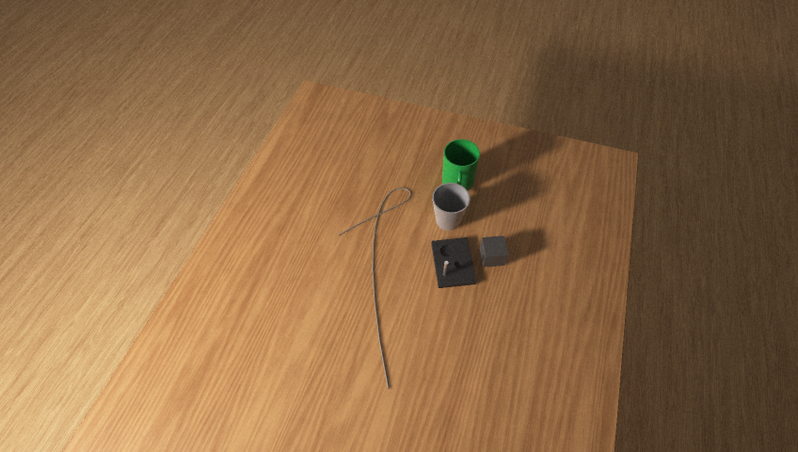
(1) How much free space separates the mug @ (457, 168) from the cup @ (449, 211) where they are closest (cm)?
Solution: 1.1 centimetres
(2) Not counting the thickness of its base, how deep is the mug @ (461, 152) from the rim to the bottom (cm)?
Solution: 10.3 centimetres
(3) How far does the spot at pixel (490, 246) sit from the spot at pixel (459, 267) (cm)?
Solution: 8.7 centimetres
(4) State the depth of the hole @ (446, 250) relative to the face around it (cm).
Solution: 0.6 centimetres
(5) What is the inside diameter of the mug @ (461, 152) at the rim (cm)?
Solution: 8.2 centimetres
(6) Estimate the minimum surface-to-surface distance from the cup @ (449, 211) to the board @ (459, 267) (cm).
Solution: 2.9 centimetres
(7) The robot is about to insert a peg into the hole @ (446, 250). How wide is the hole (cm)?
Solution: 3.1 centimetres
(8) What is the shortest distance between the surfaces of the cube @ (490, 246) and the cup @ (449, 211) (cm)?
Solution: 6.9 centimetres
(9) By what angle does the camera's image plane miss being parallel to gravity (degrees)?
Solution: 58°
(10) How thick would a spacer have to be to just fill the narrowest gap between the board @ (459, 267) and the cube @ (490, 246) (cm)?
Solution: 2.5 centimetres
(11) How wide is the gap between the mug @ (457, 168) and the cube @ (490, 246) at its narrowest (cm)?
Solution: 13.3 centimetres
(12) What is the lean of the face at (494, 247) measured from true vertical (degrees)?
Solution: 90°
